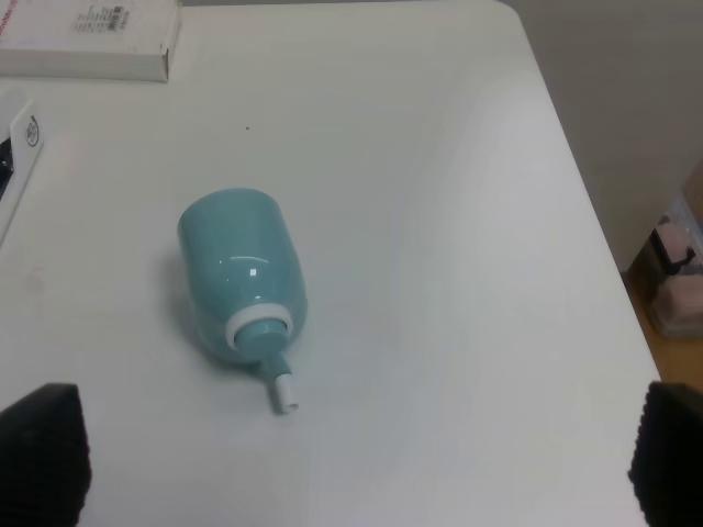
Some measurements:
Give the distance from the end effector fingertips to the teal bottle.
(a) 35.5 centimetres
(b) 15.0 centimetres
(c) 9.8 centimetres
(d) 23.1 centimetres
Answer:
(d)
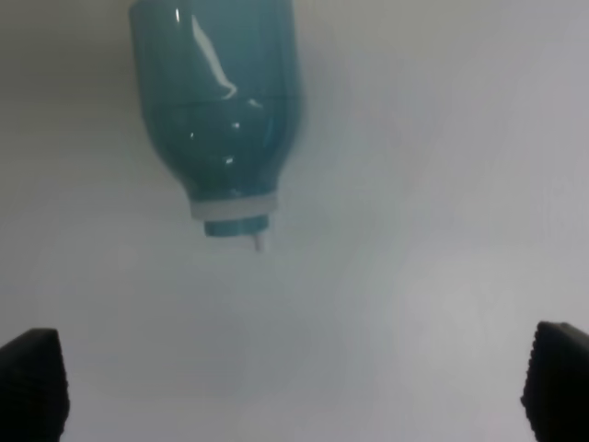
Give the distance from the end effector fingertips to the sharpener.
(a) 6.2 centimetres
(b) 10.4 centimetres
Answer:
(b)
